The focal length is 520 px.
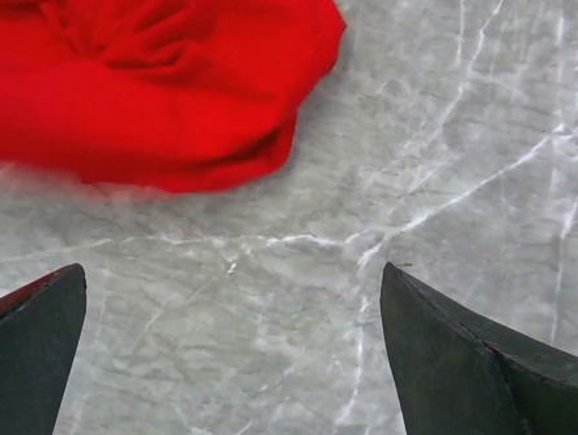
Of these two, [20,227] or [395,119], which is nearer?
[20,227]

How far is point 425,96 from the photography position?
0.367 metres

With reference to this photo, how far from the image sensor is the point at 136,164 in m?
0.307

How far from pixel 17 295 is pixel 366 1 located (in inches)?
12.91

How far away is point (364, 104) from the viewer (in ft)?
1.186

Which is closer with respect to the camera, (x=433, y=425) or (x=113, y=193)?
(x=433, y=425)

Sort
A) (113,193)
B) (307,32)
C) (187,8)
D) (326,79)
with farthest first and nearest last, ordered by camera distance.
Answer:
(326,79)
(113,193)
(307,32)
(187,8)

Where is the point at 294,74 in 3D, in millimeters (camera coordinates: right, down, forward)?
(3, -86, 309)

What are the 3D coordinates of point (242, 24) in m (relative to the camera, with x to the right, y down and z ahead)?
(-0.027, -0.113, 0.300)

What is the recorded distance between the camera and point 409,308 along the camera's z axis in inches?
4.91

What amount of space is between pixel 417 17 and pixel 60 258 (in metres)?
0.298

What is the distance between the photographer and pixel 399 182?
14.14 inches

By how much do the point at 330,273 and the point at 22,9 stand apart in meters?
0.270

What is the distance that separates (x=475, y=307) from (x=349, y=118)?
0.504 feet

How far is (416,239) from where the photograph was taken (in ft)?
1.172

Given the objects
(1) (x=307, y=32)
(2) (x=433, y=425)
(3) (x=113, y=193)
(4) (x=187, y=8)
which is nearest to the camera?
(2) (x=433, y=425)

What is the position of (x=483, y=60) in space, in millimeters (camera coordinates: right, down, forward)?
(137, -111, 374)

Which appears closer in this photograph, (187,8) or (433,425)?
(433,425)

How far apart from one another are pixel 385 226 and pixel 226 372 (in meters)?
0.144

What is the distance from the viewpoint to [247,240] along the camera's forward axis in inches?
13.53

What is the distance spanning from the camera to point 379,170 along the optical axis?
358 millimetres

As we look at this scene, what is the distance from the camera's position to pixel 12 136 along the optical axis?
307mm

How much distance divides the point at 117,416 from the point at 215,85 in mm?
217
